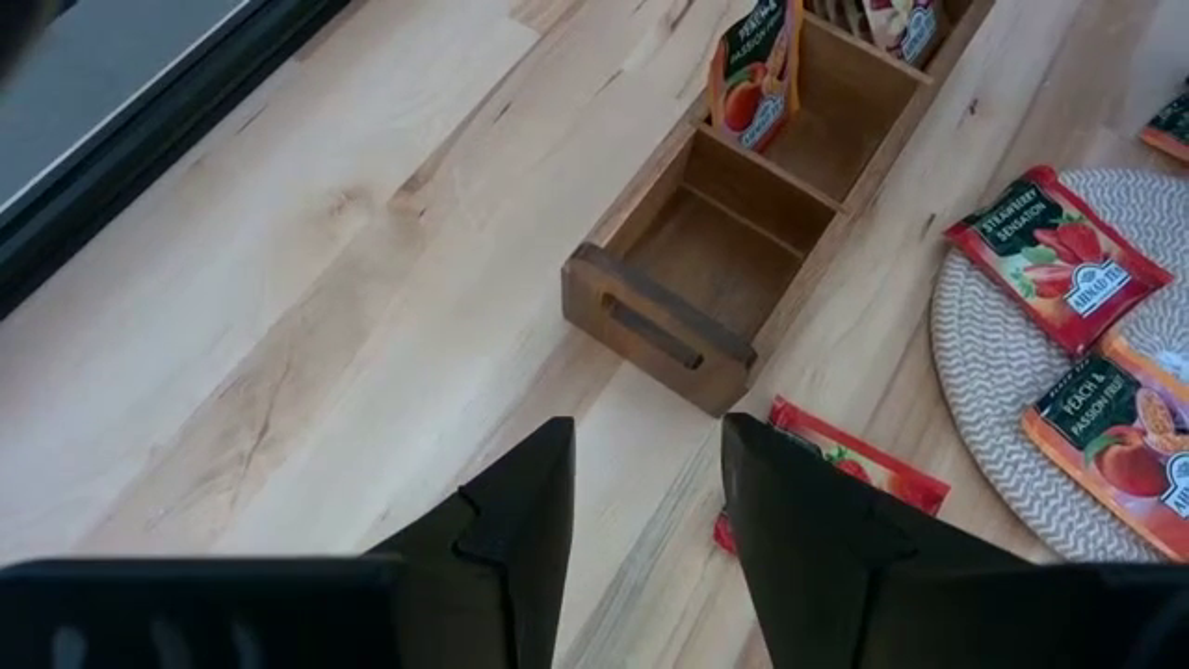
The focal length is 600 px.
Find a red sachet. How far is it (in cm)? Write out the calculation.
Location: (1037, 240)
Edges: (999, 197), (1120, 315)
Size in pixels = sqrt((1120 - 999)^2 + (315 - 197)^2) = 169 px
Real size ≈ 7.0 cm
Depth = focal length * real size / size in pixels = 600 * 7.0 / 169 = 24.9 cm
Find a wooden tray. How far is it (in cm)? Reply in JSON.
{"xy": [695, 268], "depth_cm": 26.2}
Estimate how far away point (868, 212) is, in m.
0.282
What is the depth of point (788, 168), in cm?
28.1
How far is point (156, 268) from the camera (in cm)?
26.1
